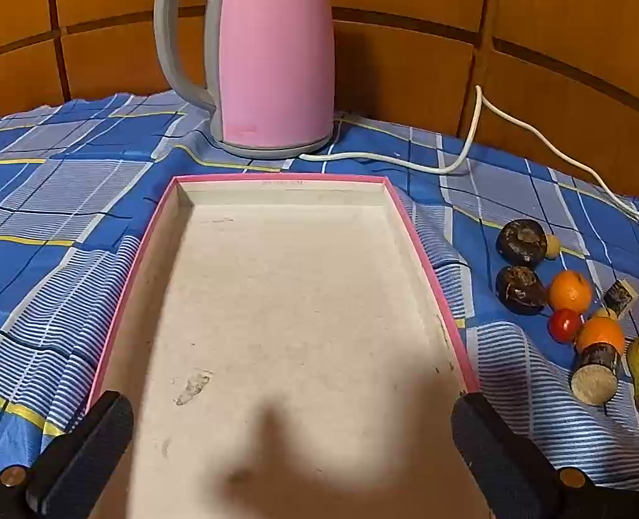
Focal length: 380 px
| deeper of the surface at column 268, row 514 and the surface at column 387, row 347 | the surface at column 387, row 347 |
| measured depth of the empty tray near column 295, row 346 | 21.8 cm |
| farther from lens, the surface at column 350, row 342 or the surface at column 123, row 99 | the surface at column 123, row 99 |
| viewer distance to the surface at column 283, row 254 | 27.9 cm |
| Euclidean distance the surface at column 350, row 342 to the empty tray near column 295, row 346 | 3.3 cm |
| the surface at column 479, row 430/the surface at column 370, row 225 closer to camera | the surface at column 479, row 430 |
